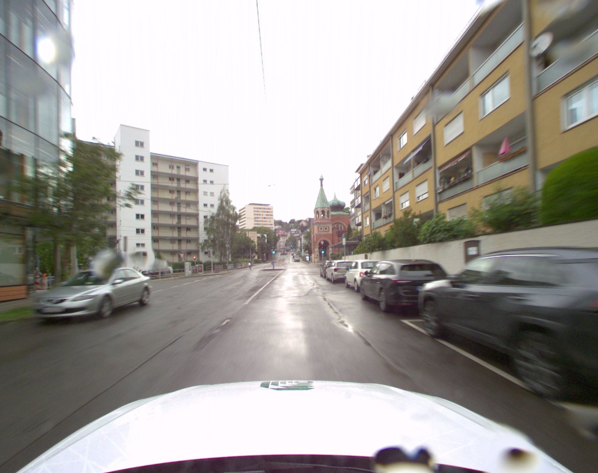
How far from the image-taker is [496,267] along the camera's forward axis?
478 cm

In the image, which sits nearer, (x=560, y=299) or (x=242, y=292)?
(x=560, y=299)

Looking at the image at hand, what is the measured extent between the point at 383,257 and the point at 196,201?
56849 mm

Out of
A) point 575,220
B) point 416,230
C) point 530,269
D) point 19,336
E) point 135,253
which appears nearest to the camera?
point 530,269

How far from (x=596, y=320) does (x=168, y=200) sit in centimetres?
7422

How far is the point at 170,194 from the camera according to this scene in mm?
71320

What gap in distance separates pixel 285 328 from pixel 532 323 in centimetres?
506

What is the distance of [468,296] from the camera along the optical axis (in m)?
5.08

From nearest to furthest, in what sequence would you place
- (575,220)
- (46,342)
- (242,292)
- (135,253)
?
(46,342) → (575,220) → (242,292) → (135,253)

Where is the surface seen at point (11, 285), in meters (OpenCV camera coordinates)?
(-11.95, 2.00, 12.66)

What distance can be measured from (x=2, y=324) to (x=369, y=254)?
26.9 meters

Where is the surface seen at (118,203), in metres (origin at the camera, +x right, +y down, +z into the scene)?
(-6.98, -1.24, 12.12)

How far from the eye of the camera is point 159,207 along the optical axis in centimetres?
6954

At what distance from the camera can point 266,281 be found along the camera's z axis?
78.5 feet

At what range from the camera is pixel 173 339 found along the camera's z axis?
260 inches

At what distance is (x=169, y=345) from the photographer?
247 inches

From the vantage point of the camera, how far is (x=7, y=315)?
9.71 m

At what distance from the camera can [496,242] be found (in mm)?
12215

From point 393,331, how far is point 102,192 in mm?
9855

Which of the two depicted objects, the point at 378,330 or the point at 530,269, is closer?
the point at 530,269

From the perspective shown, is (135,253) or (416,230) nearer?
(416,230)

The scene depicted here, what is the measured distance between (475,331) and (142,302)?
10499 mm

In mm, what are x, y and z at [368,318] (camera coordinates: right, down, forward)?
(1861, 2238, 8861)
